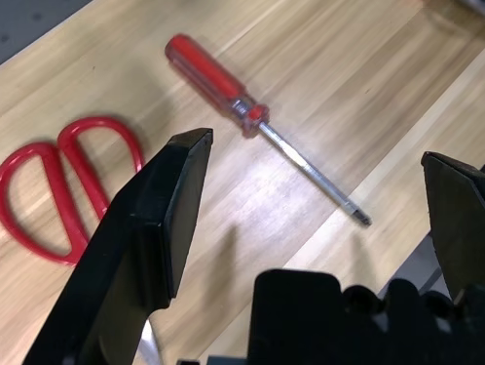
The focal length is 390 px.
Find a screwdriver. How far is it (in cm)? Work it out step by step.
Position in the image: (227, 94)
Opposite edges: (172, 39), (354, 218)
Size in the image = sqrt((354 - 172)^2 + (218 - 39)^2) = 255 px
Real size ≈ 17.2 cm
Distance = focal length * real size / size in the image = 390 * 17.2 / 255 = 26.3 cm
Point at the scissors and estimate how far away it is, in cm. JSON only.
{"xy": [67, 142], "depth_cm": 25.5}
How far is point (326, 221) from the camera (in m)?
0.24
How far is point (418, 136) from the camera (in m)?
0.26
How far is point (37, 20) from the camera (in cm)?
25.9
